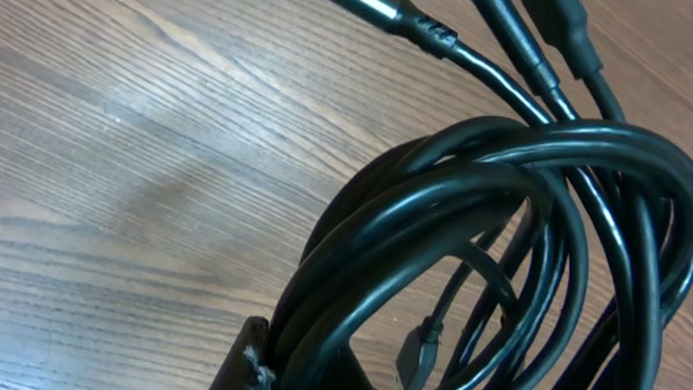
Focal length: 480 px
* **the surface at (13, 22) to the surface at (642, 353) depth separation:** 7.7 in
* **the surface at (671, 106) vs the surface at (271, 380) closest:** the surface at (271, 380)
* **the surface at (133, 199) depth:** 13.5 in
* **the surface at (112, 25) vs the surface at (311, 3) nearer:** the surface at (112, 25)
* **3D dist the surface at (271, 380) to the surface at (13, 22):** 13.6 in
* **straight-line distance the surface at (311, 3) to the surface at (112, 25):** 6.2 in
